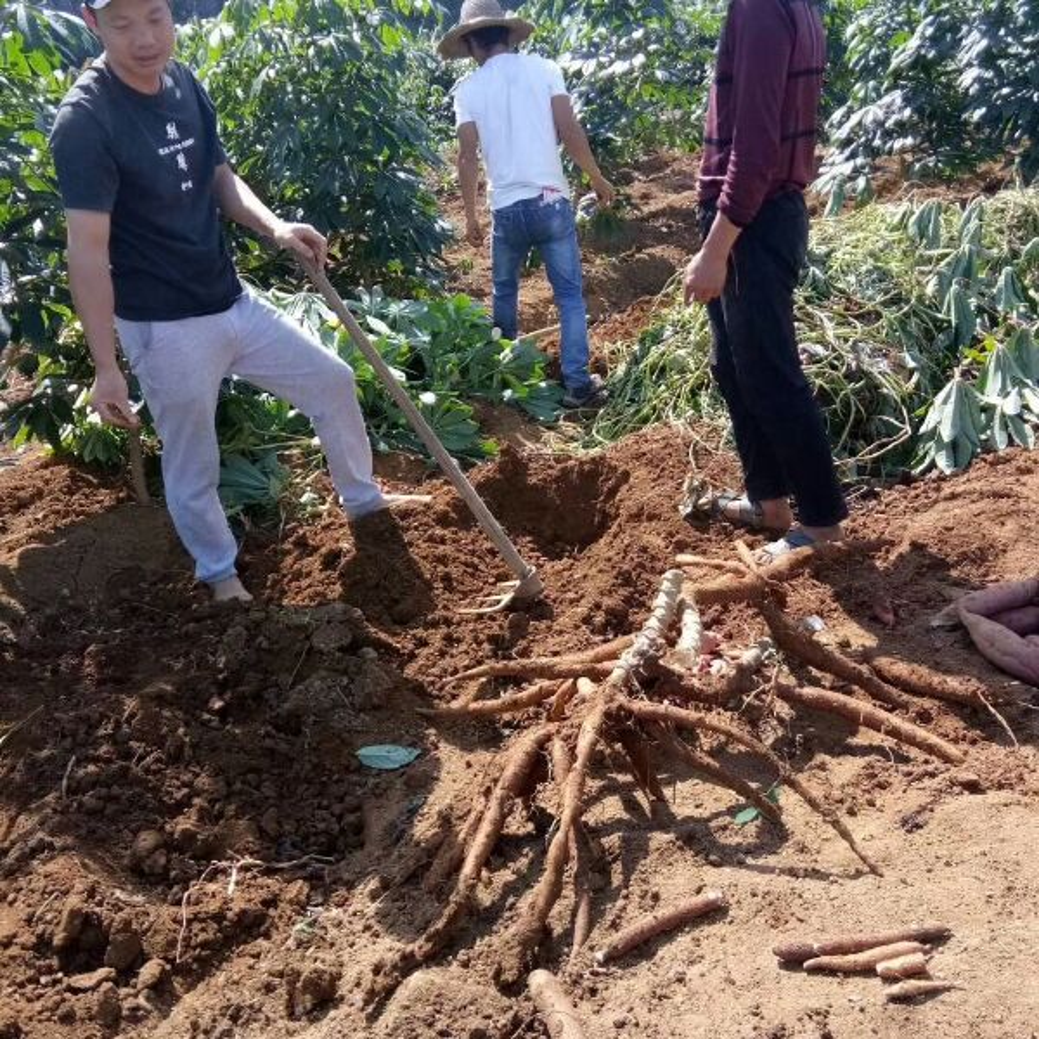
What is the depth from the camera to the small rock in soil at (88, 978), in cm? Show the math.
Edges: (65, 987), (116, 973)
Actual size across the view: about 9.9 cm
Size in pixels = sqrt((116 - 65)^2 + (987 - 973)^2) = 53 px
Focal length: about 1200 px
Distance = focal length * actual size / size in pixels = 1200 * 9.9 / 53 = 224.2 cm
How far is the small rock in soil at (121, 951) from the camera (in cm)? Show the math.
Edges: (123, 930), (123, 971)
Actual size across the view: about 8.0 cm
Size in pixels = 971 - 930 = 41 px
Distance = focal length * actual size / size in pixels = 1200 * 8.0 / 41 = 234.1 cm
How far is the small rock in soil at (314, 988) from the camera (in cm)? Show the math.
Edges: (314, 964), (314, 1014)
Actual size across the view: about 9.0 cm
Size in pixels = 1014 - 964 = 50 px
Distance = focal length * actual size / size in pixels = 1200 * 9.0 / 50 = 216.0 cm
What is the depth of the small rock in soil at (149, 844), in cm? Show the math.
Edges: (130, 848), (164, 848)
Actual size across the view: about 7.3 cm
Size in pixels = 164 - 130 = 34 px
Distance = focal length * actual size / size in pixels = 1200 * 7.3 / 34 = 257.6 cm
